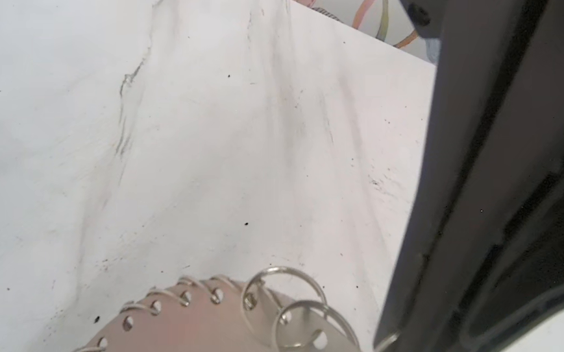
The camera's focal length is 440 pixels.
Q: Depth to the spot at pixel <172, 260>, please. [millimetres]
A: 238 mm
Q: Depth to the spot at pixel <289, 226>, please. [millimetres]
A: 277 mm
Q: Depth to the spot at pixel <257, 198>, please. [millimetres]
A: 289 mm
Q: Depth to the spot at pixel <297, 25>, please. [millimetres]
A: 511 mm
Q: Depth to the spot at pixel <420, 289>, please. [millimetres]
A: 84 mm
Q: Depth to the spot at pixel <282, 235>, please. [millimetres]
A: 270 mm
